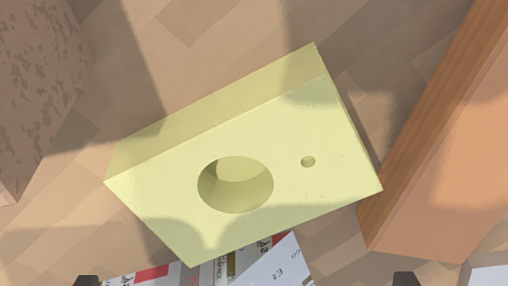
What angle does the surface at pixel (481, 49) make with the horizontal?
90°
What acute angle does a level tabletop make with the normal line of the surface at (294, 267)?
56°
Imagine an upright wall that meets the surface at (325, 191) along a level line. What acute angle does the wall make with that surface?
90°
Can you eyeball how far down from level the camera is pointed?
54°
